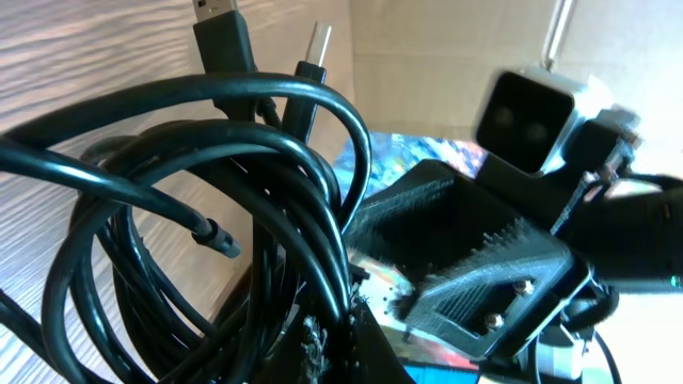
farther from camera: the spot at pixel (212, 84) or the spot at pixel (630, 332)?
The spot at pixel (630, 332).
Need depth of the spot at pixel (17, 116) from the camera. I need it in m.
Approx. 0.224 m.
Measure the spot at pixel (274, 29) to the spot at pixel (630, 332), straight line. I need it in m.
Approx. 1.412 m.
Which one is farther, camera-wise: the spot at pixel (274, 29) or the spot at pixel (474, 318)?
The spot at pixel (274, 29).
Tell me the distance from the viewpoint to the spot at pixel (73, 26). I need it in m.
Approx. 0.247 m.
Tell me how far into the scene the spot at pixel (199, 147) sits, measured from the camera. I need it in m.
Approx. 0.078 m.
